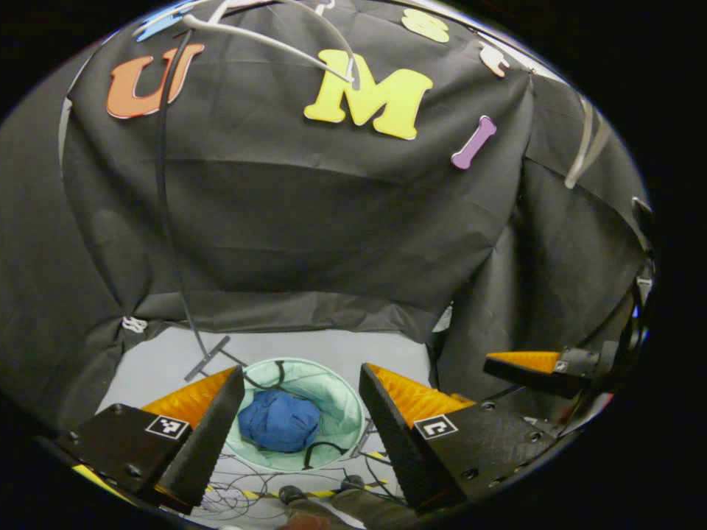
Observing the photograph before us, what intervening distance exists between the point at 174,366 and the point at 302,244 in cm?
86.1

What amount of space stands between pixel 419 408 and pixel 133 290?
3.586 feet

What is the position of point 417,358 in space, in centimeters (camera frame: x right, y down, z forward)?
(39.1, 60.0, 123.2)

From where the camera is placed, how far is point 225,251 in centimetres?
70.9

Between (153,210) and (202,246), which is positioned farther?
(202,246)

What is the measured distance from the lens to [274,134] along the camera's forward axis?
506 millimetres

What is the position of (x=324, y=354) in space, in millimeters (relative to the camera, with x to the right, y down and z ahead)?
(-128, 498, 1075)

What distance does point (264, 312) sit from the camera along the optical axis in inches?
38.85

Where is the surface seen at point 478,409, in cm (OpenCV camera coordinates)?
(6.5, 7.5, 8.0)

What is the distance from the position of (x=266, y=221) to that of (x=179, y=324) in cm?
78.6

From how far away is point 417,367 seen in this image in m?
1.20

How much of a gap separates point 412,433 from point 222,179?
702 millimetres

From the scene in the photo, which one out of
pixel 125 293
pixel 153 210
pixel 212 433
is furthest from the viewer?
pixel 125 293

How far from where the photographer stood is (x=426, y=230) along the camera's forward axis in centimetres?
84.8

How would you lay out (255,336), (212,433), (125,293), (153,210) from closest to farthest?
(212,433) < (153,210) < (125,293) < (255,336)

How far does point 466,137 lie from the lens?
0.63 m

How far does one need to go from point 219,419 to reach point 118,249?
2.911 ft

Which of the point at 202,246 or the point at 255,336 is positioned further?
the point at 255,336

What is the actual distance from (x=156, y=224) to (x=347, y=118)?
69.5cm

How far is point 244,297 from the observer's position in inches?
36.30

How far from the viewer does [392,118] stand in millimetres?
548

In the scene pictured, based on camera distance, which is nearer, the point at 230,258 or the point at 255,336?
the point at 230,258

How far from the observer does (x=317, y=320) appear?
1.08 meters
